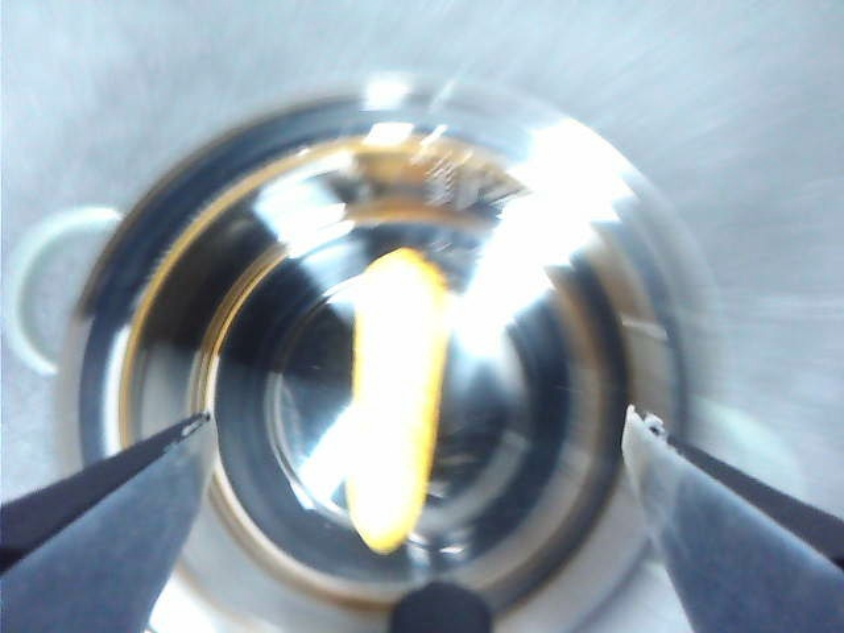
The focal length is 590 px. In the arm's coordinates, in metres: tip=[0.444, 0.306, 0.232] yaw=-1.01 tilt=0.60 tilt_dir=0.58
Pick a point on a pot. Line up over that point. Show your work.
Pot: at (508, 350)
Spot straight below the gripper: (431, 441)
Offset right in the picture ≈ 0.039 m
Offset up in the picture ≈ 0.050 m
Picture right, in the arm's axes = (cos(yaw), sin(yaw)) = (cos(-1.01), sin(-1.01)) = (0.532, -0.847)
Picture up, in the arm's axes = (-sin(yaw), cos(yaw)) = (0.847, 0.532)
Move = offset right * picture right + offset up * picture up = 0.039 * (0.532, -0.847) + 0.050 * (0.847, 0.532) = (0.063, -0.006) m
New position = tip + move = (0.444, 0.306) + (0.063, -0.006) = (0.507, 0.300) m
Distance to move = sqrt(0.063^2 + (-0.006)^2) = 0.063 m
Lined up to begin with (within 0.02 m)? 0.063 >= 0.02, so no
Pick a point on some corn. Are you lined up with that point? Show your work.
Corn: at (396, 396)
Spot straight below the gripper: (431, 441)
Offset right in the picture ≈ -0.016 m
Offset up in the picture ≈ 0.020 m
Picture right, in the arm's axes = (cos(yaw), sin(yaw)) = (cos(-1.01), sin(-1.01)) = (0.532, -0.847)
Picture up, in the arm's axes = (-sin(yaw), cos(yaw)) = (0.847, 0.532)
Move = offset right * picture right + offset up * picture up = -0.016 * (0.532, -0.847) + 0.020 * (0.847, 0.532) = (0.008, 0.024) m
New position = tip + move = (0.444, 0.306) + (0.008, 0.024) = (0.452, 0.330) m
Distance to move = sqrt(0.008^2 + 0.024^2) = 0.025 m
Lined up (within 0.02 m)? 0.025 >= 0.02, so no
